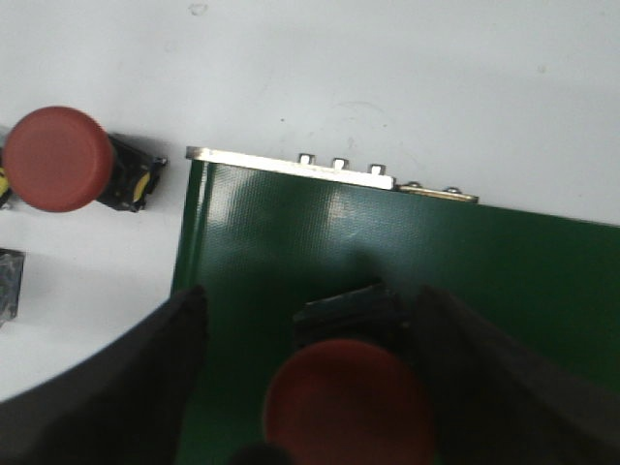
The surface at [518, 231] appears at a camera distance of 183 mm.
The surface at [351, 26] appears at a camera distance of 252 mm.
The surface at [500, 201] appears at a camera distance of 254 mm.
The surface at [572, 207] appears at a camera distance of 255 mm.
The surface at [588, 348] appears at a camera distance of 185 mm.
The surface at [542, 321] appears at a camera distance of 184 mm.
